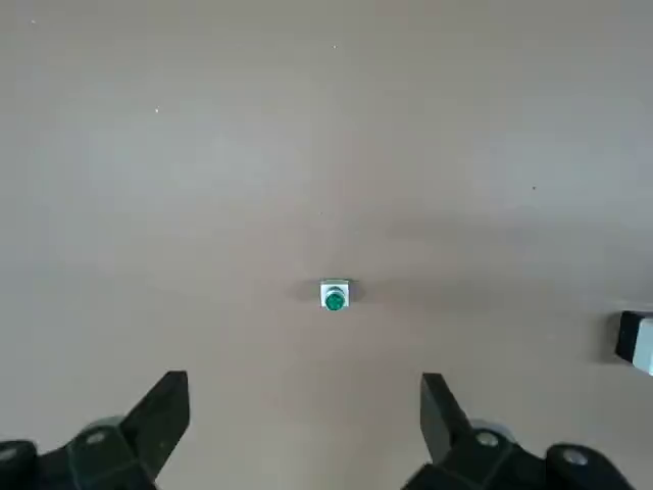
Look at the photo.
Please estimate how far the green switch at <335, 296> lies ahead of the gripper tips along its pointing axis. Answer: 0.370 m
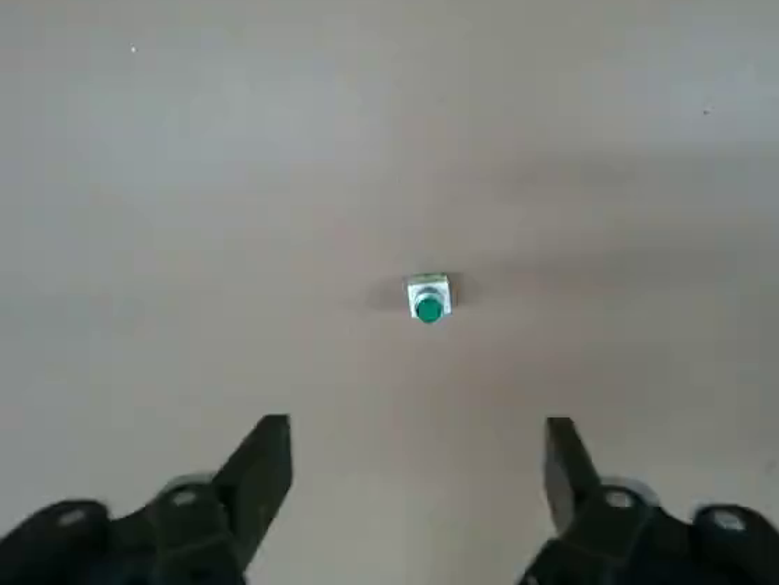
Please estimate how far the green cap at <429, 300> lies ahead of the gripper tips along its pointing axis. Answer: 0.330 m
